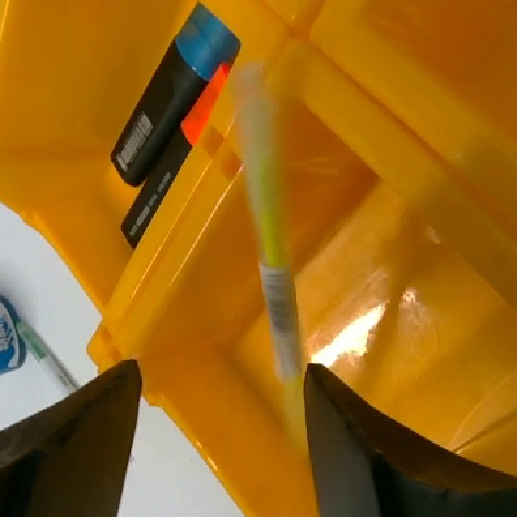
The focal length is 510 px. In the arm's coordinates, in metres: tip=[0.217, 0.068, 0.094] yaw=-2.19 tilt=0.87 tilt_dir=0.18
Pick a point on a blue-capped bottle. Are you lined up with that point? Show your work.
Blue-capped bottle: at (204, 45)
Spot straight below the gripper: (359, 310)
Gap right in the image ≈ -0.067 m
Gap up in the image ≈ 0.103 m
Image right, in the arm's axes = (cos(yaw), sin(yaw)) = (cos(-2.19), sin(-2.19)) = (-0.580, -0.814)
Image up, in the arm's axes = (-sin(yaw), cos(yaw)) = (0.814, -0.580)
Move = gap right · image right + gap up · image up = -0.067 · (-0.580, -0.814) + 0.103 · (0.814, -0.580) = (0.123, -0.005) m
Goal = tip + move = (0.217, 0.068) + (0.123, -0.005) = (0.340, 0.063) m
Distance to move = √(0.123² + (-0.005)²) = 0.123 m
Lined up (within 0.02 m)? 0.123 ≥ 0.02, so no
